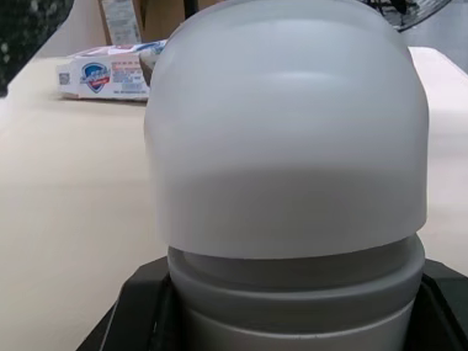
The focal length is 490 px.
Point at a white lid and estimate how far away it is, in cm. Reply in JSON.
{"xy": [286, 115], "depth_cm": 6.2}
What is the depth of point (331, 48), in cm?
6.6
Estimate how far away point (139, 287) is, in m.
0.077
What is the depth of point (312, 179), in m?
0.062
